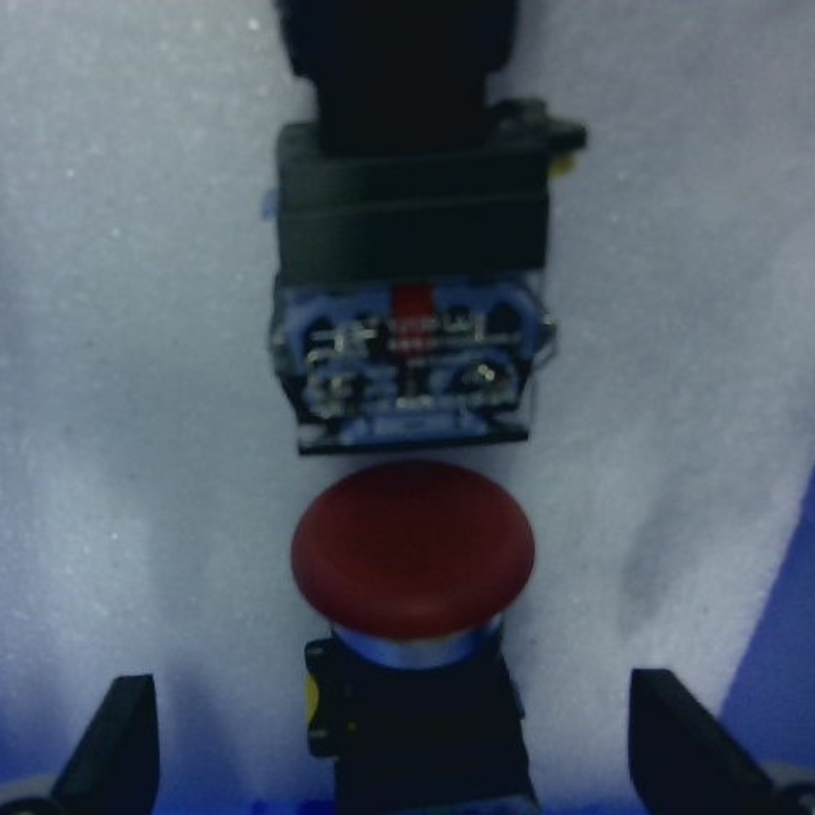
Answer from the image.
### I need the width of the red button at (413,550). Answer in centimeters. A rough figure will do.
4 cm

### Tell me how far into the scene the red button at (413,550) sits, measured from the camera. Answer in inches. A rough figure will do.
5 in

